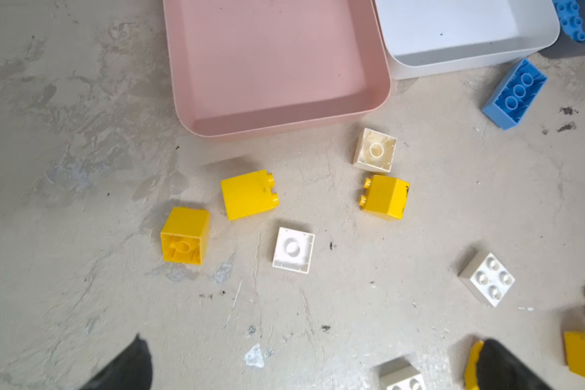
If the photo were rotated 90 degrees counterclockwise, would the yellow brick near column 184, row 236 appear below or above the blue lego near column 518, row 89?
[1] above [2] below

2

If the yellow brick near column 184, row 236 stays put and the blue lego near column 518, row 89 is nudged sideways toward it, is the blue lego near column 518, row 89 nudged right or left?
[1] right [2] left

2

